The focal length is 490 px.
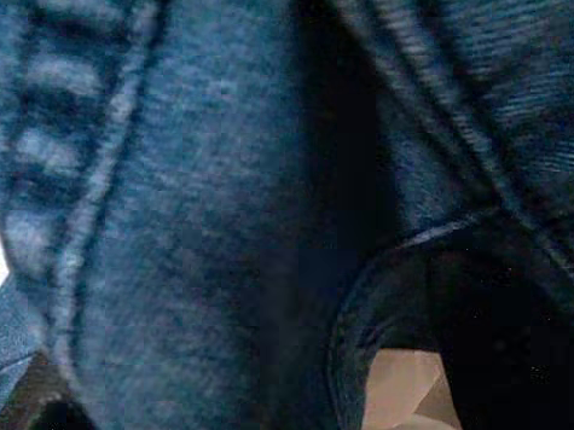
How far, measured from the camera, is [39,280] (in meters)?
0.06

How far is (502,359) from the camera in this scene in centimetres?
7.2

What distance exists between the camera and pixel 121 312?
55 mm

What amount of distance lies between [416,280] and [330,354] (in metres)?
0.02

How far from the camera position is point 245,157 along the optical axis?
0.184 feet

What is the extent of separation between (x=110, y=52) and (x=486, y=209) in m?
0.06

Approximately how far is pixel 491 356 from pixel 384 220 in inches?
1.05

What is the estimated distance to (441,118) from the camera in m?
0.07

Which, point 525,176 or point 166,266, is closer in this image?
point 166,266

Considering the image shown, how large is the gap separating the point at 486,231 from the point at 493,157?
13 mm

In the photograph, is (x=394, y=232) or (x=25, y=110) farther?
(x=394, y=232)

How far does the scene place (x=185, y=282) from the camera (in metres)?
0.06

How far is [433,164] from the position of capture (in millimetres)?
76

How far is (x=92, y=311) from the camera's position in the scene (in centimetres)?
5.6

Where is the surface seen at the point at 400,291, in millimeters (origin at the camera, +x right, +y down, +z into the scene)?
(22, 15, 96)

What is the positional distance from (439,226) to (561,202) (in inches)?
0.72

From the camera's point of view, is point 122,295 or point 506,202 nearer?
point 122,295

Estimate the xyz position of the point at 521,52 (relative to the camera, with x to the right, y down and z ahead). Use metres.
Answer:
(0.029, -0.020, 0.063)

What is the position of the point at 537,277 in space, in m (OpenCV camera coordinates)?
(0.042, 0.010, 0.083)

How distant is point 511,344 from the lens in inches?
2.83
